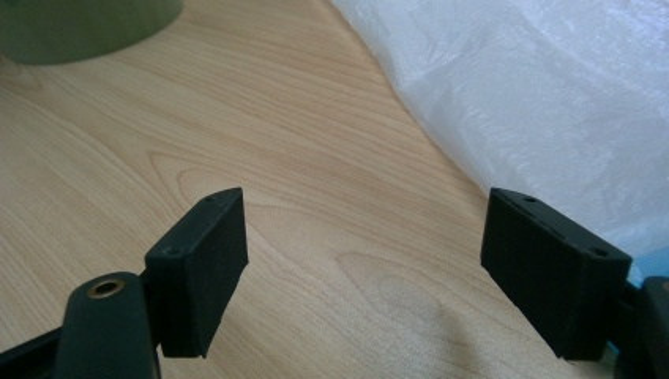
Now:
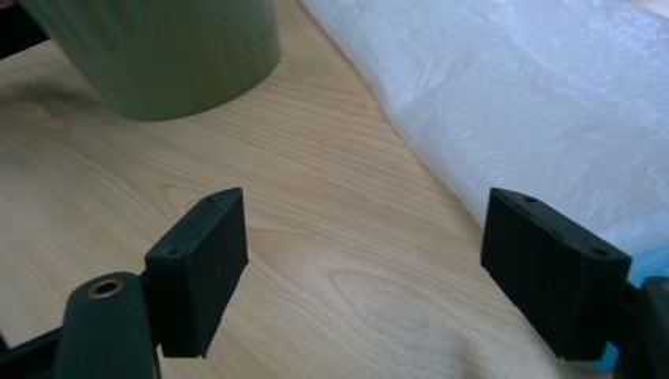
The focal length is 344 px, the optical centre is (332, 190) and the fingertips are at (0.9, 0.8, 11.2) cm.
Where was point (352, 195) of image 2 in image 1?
[360, 173]
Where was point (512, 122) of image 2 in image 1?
[532, 105]
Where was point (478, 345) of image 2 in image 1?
[496, 335]
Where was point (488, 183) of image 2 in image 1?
[509, 169]
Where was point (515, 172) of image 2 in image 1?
[538, 157]
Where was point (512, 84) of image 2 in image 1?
[530, 65]
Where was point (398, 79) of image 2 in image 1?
[409, 54]
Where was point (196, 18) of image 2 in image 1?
out of view
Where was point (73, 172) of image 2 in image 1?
[46, 134]
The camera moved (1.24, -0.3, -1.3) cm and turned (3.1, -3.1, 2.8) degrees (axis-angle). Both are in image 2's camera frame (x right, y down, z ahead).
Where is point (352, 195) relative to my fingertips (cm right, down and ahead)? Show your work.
In image 1: (360, 173)
Lens distortion: small
Corrected for the turn = (360, 173) rotated by (-3.1, 3.1, -2.8) degrees = (378, 190)
Parallax in x = 378 - 352 = 26 px
Pixels from centre = 378 - 332 = 46 px
Depth = (focal length · move right - pixels from centre · move ahead) / parallax = (344 · 1.24 - 46 · (-1.3)) / 26 = (426.56 - (-59.8)) / 26 = 486.36 / 26 = 18.7 cm
Right of the camera = (x - centre x) · depth / focal length = (352 - 332) · 18.7 / 344 = 1.1 cm
Down from the camera = (y - centre y) · depth / focal length = (195 - 190) · 18.7 / 344 = 0.3 cm
From the fingertips = (right, down, depth) - fingertips = (1.1, 0.3, 18.7) - (0.9, 0.8, 11.2) = (0.2, -0.5, 7.5) cm
Would the fingertips close on that exact spot? no
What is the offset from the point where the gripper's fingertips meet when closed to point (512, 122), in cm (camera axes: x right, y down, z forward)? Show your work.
In image 1: (532, 105)
Lens distortion: small
Corrected for the turn = (532, 105) rotated by (-3.1, 3.1, -2.8) degrees = (551, 112)
Parallax in x = 551 - 512 = 39 px
Pixels from centre = 551 - 332 = 219 px
Depth = (focal length · move right - pixels from centre · move ahead) / parallax = (344 · 1.24 - 219 · (-1.3)) / 39 = (426.56 - (-284.7)) / 39 = 711.26 / 39 = 18.2 cm
Right of the camera = (x - centre x) · depth / focal length = (512 - 332) · 18.2 / 344 = 9.5 cm
Down from the camera = (y - centre y) · depth / focal length = (122 - 190) · 18.2 / 344 = -3.6 cm
From the fingertips = (right, down, depth) - fingertips = (9.5, -3.6, 18.2) - (0.9, 0.8, 11.2) = (8.6, -4.4, 7.0) cm
Would the fingertips close on that exact spot? no
